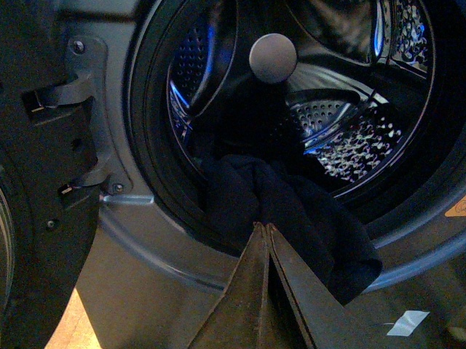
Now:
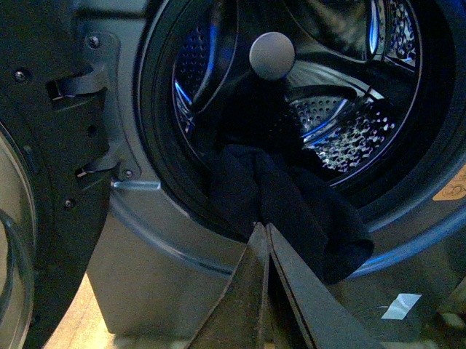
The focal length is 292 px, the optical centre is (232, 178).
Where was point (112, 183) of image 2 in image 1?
[101, 197]
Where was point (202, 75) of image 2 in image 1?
[200, 77]
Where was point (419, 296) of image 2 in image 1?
[426, 313]
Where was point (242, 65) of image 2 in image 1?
[242, 68]
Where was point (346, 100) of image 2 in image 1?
[349, 104]
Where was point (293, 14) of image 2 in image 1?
[295, 15]
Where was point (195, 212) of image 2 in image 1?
[191, 227]
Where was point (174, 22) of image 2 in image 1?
[167, 25]
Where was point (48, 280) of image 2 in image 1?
[28, 308]
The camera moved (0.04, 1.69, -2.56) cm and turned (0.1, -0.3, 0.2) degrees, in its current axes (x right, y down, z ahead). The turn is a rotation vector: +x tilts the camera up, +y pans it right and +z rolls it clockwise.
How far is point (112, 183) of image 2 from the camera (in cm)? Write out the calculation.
In image 1: (101, 197)
Lens distortion: small
Corrected for the turn = (101, 197) rotated by (-0.1, 0.3, -0.2) degrees = (103, 198)
Disparity in y = 198 - 183 = 15 px
Pixels from centre = 198 - 178 = 20 px
Depth = (focal length · move down - pixels from centre · move ahead) / disparity = (292 · 1.69 - 20 · (-2.56)) / 15 = (493.48 - (-51.2)) / 15 = 544.68 / 15 = 36.3 cm
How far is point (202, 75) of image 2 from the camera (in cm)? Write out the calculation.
In image 1: (200, 77)
Lens distortion: small
Corrected for the turn = (200, 77) rotated by (-0.1, 0.3, -0.2) degrees = (201, 78)
Disparity in y = 78 - 75 = 3 px, too small to triangulate
Estimated depth ≈ 71.4 cm
